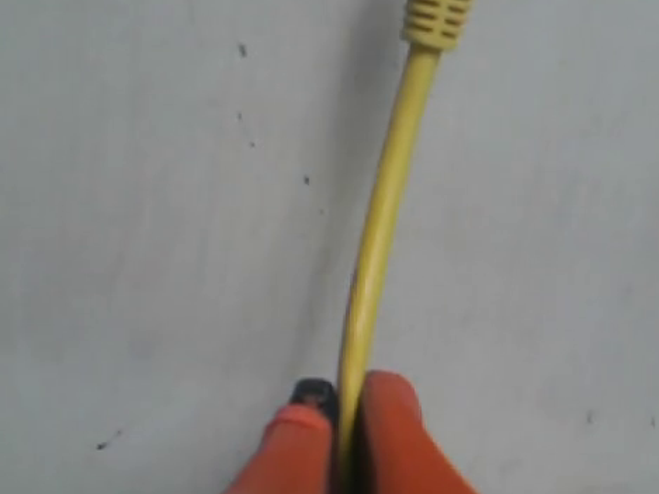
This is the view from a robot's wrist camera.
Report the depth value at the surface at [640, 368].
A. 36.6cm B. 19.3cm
B

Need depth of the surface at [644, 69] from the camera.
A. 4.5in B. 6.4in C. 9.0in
B

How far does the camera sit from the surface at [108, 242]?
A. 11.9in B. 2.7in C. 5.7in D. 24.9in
C

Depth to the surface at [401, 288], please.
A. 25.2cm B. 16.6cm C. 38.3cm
B

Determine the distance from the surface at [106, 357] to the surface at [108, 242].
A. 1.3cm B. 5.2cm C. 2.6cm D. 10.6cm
C

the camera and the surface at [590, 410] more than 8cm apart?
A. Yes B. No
A

